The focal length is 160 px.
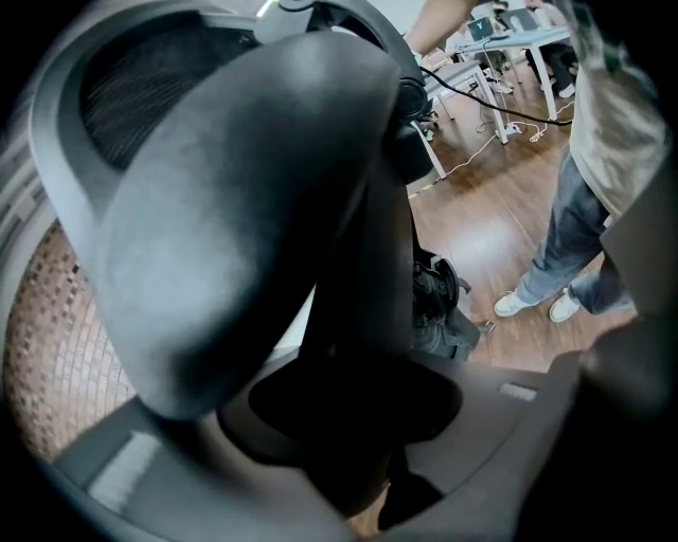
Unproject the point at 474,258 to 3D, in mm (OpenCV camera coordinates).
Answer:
(847, -56, 837)

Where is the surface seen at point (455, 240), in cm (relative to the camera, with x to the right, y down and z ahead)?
(81.0, -19.0, 97.9)

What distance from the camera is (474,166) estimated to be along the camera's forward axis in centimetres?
100.5

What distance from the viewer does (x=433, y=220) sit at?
1176mm

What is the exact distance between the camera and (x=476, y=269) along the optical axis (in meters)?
0.81

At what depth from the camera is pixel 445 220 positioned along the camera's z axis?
42.90 inches

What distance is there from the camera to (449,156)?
4.115 feet

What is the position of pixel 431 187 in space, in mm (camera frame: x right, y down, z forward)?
(871, -762, 1308)

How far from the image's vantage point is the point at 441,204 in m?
1.17

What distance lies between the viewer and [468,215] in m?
0.95

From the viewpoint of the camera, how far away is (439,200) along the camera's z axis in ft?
3.93

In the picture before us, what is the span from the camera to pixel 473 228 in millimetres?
899
